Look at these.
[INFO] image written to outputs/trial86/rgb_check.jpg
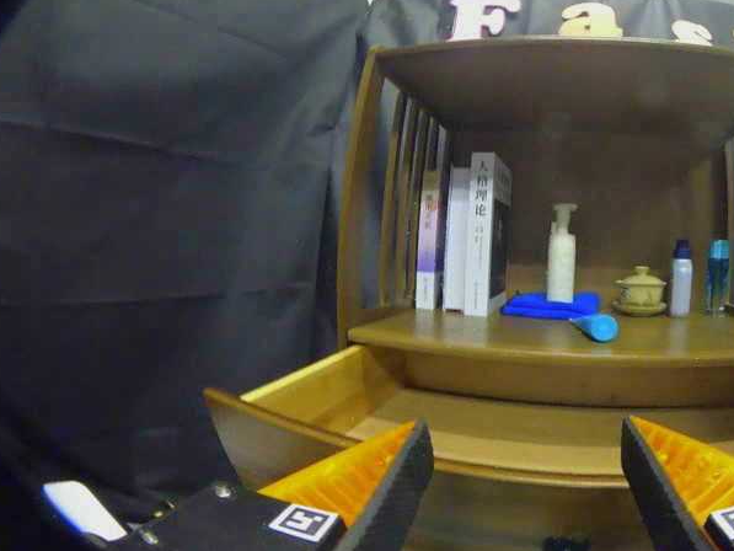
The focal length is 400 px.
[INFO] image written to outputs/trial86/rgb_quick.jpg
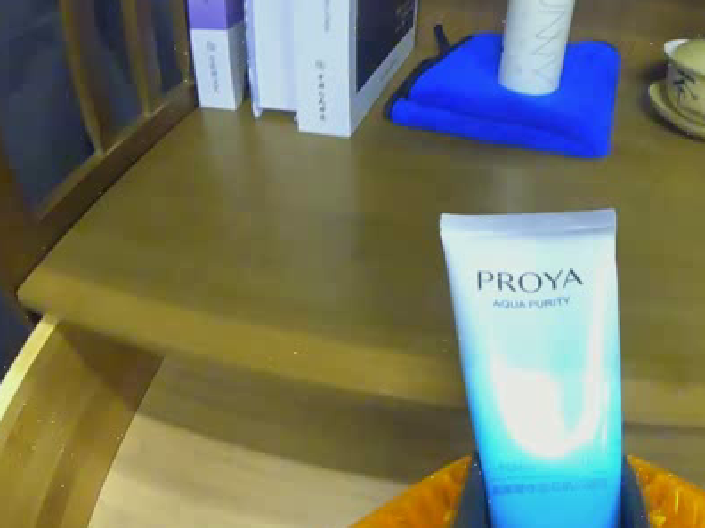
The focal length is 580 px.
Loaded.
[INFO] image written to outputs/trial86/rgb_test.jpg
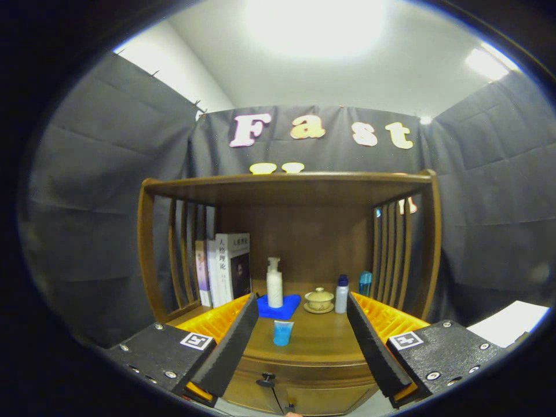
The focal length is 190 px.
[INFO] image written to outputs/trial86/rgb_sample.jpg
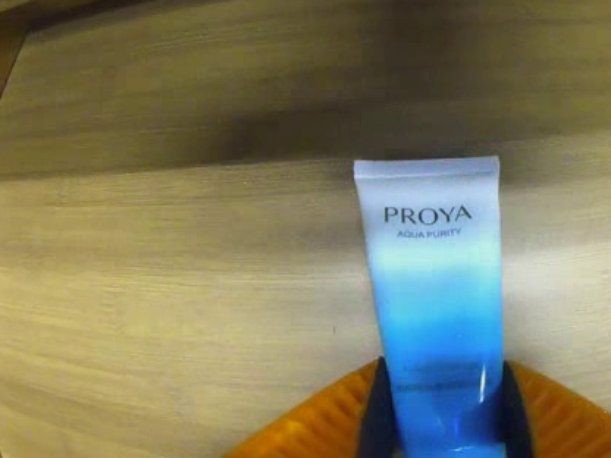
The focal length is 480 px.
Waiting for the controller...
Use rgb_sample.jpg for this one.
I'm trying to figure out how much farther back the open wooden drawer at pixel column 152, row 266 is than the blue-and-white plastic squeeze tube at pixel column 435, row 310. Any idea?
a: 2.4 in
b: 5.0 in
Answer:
a
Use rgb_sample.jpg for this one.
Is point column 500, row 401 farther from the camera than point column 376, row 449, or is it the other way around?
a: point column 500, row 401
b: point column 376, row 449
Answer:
a
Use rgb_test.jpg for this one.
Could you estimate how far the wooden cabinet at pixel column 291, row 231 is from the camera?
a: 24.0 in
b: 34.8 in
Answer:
a
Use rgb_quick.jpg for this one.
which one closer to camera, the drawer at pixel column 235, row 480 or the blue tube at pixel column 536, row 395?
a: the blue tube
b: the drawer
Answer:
a
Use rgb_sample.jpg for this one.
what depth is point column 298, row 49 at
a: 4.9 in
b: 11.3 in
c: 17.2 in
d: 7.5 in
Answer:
d
